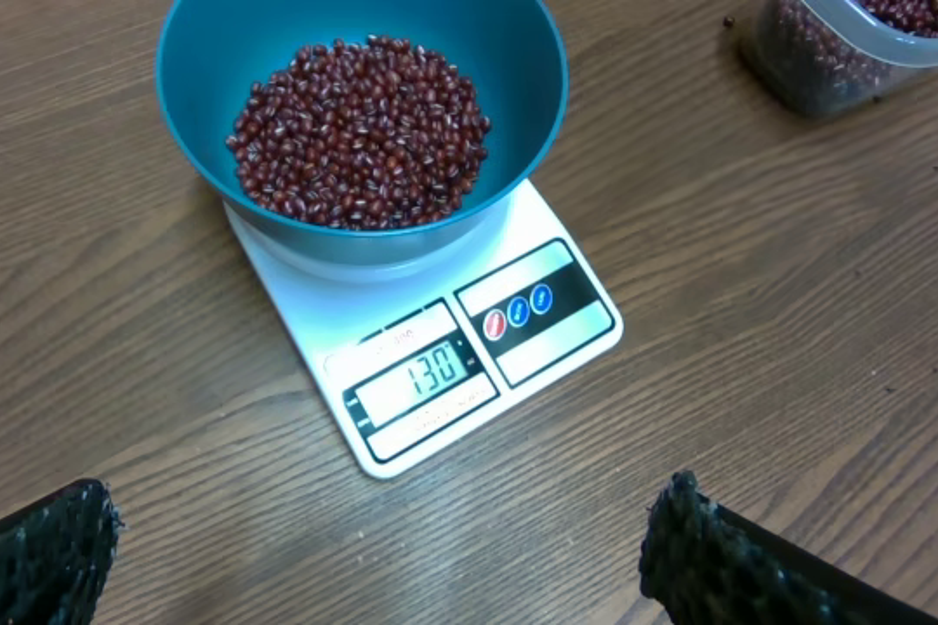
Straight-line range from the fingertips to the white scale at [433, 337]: 180 mm.
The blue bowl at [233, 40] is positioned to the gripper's left.
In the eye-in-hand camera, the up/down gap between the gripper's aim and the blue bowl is 72 mm up.
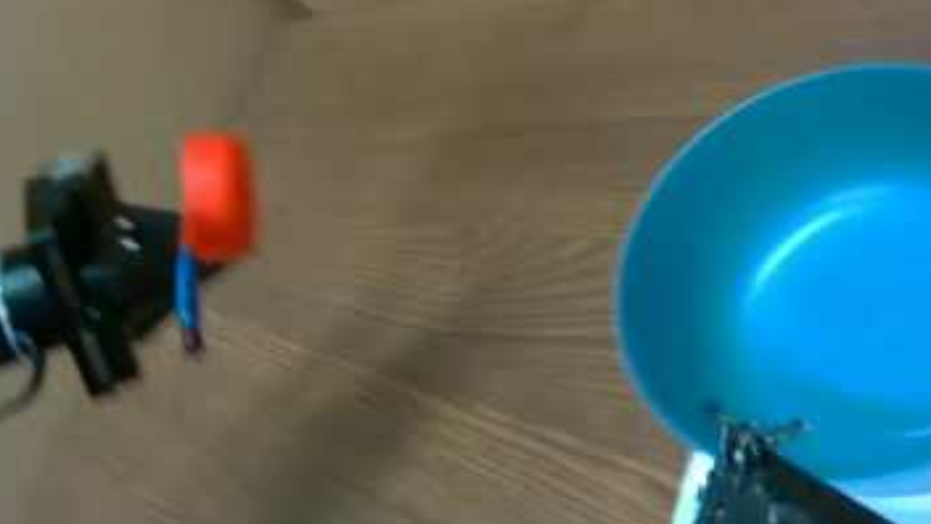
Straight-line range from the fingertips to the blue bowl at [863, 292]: 337 mm.
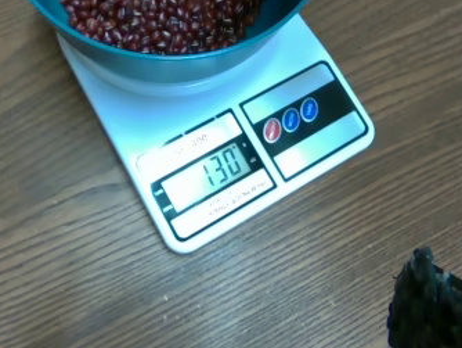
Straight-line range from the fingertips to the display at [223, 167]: 175 mm.
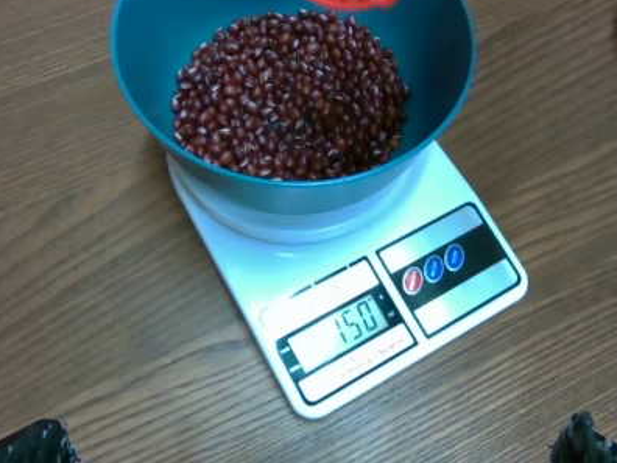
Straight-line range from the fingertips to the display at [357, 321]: 175 mm.
